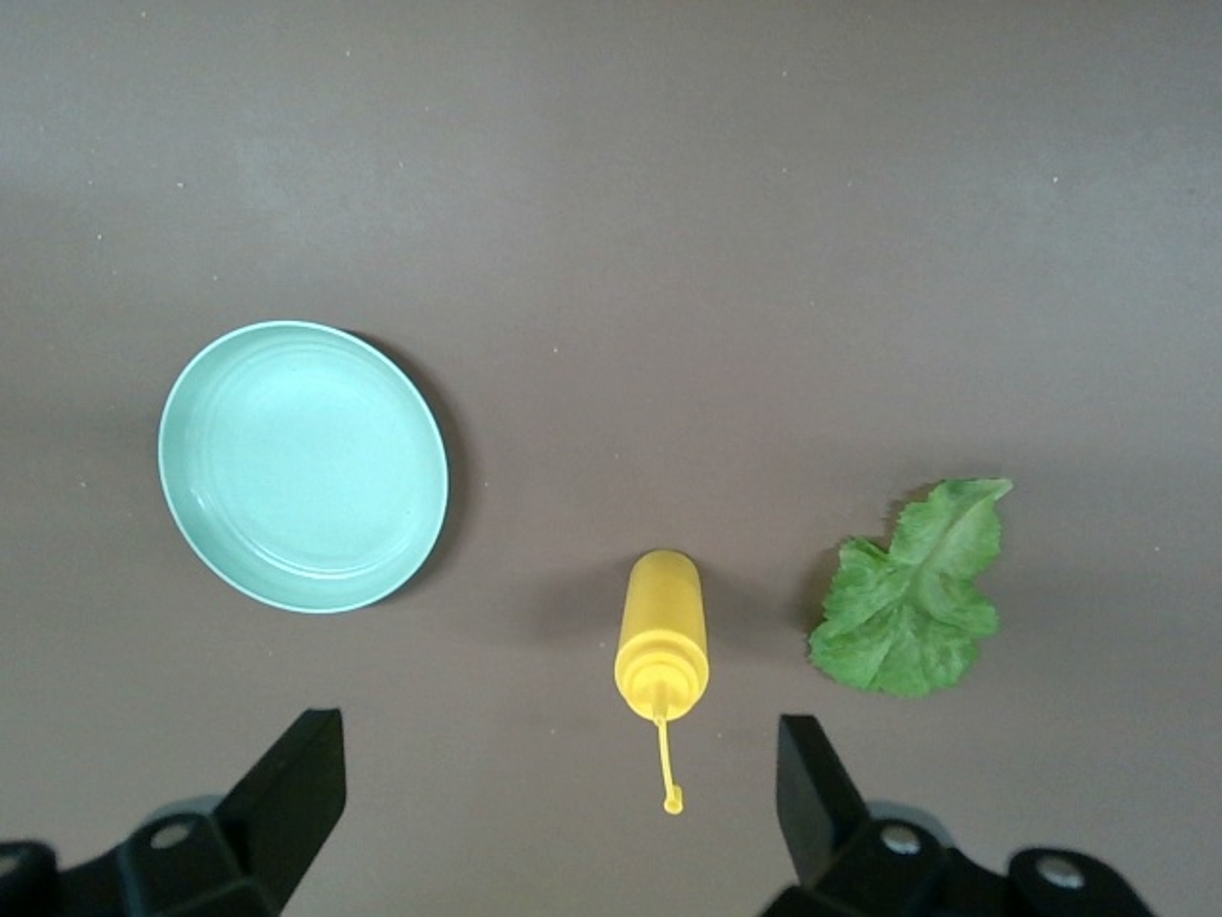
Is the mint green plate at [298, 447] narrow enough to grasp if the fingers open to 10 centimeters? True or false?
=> False.
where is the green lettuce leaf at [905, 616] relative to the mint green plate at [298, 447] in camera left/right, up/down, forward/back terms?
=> Right by 40.8 centimeters, then down by 11.1 centimeters, then back by 1.6 centimeters.
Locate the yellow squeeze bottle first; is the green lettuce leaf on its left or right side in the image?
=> Right.
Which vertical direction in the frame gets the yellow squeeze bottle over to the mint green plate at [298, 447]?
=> Up.
